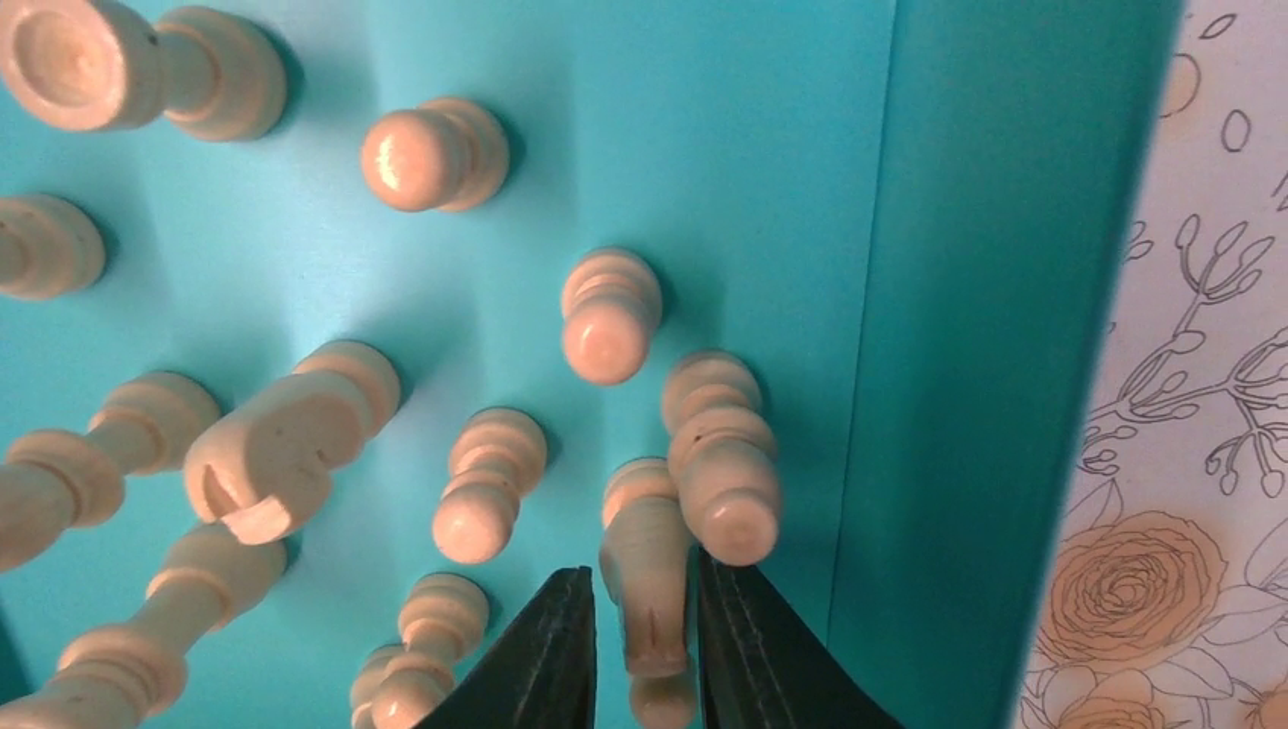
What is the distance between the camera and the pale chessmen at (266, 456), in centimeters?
7.7 cm
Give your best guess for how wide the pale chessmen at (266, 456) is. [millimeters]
16 mm
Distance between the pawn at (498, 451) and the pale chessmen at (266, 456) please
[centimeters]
3.4 cm
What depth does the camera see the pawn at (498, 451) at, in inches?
4.1 in
